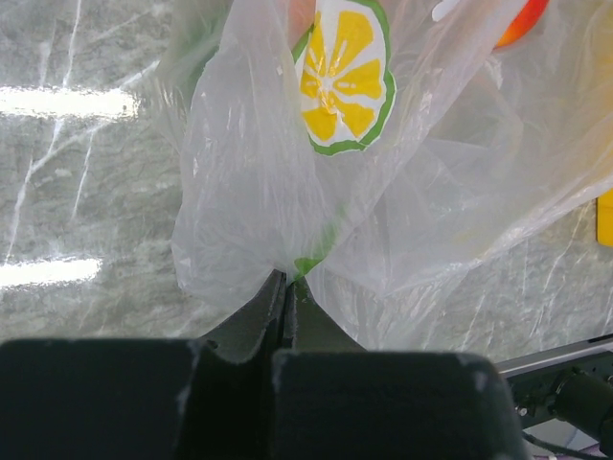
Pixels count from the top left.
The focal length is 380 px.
Operator: How far is the spot at pixel x=122, y=187 from where the picture was taken? I need it in mm. A rough figure will do.
Robot: 252
Operator: From this vantage point, how far off is the spot at pixel x=116, y=43? I need it in mm. A rough figure will do.
Robot: 236
Operator: Compare the depth of the spot at pixel x=76, y=26 and the spot at pixel x=564, y=278; which is closer to the camera?
Robot: spot at pixel x=76, y=26
Operator: what depth is the spot at pixel x=124, y=52 at
I need it in mm. A rough figure will do.
Robot: 239
Operator: Depth to the spot at pixel x=52, y=30, please. I need it in mm. A rough figure will do.
Robot: 223
